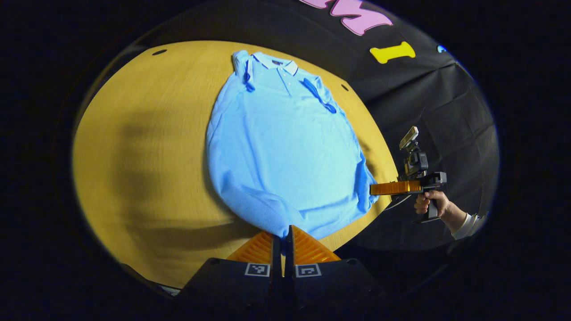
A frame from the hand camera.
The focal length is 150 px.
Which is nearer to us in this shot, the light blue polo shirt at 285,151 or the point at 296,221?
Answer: Closer: the point at 296,221
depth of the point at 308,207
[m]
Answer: 0.203 metres or so.
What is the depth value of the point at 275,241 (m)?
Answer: That's 0.103 metres.
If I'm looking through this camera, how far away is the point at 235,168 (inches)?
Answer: I'd say 6.5 inches.
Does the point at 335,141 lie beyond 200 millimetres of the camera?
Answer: yes
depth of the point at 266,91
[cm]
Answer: Somewhere near 26.3 centimetres.
